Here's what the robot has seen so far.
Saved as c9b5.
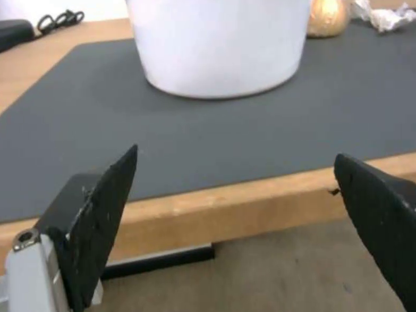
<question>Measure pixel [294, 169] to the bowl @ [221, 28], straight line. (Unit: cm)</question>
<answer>11.0 centimetres</answer>
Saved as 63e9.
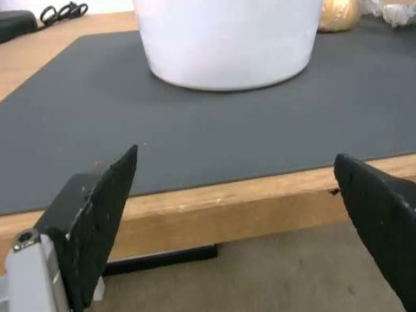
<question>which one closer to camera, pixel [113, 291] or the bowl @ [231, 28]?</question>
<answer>the bowl @ [231, 28]</answer>
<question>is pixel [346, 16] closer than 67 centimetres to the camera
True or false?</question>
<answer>true</answer>
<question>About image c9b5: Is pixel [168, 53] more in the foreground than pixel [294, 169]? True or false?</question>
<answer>false</answer>
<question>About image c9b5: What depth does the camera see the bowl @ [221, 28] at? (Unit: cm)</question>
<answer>22.1 centimetres</answer>
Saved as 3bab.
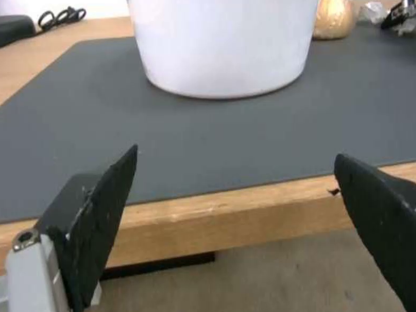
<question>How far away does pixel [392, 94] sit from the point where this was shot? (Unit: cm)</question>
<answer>24.1 centimetres</answer>
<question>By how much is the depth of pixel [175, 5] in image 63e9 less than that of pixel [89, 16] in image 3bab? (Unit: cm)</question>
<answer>50.3 centimetres</answer>
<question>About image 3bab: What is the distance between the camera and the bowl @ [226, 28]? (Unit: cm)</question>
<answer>21.2 centimetres</answer>
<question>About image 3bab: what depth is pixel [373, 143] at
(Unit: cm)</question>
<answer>18.4 centimetres</answer>
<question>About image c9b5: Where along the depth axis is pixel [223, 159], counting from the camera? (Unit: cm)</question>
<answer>18.8 centimetres</answer>
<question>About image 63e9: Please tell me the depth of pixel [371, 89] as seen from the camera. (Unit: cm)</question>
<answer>23.2 centimetres</answer>
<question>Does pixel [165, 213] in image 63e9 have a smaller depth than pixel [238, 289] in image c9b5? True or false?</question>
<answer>true</answer>
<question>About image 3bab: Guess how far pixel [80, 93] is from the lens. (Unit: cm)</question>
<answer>28.1 centimetres</answer>
